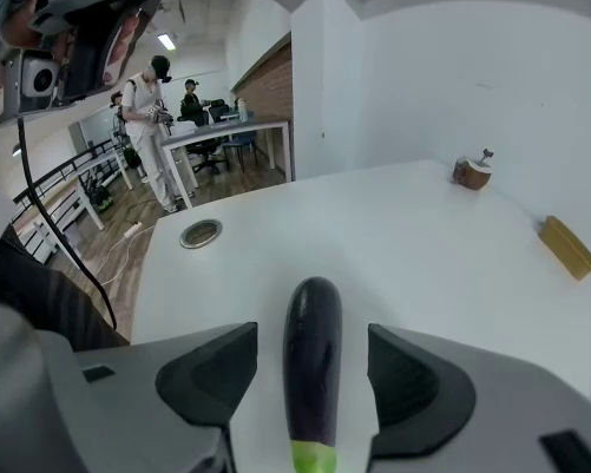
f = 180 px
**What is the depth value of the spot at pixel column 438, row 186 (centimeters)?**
35.7

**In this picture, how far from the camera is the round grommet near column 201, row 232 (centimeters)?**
27.1

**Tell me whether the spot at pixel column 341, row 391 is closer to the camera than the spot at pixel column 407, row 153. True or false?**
True.

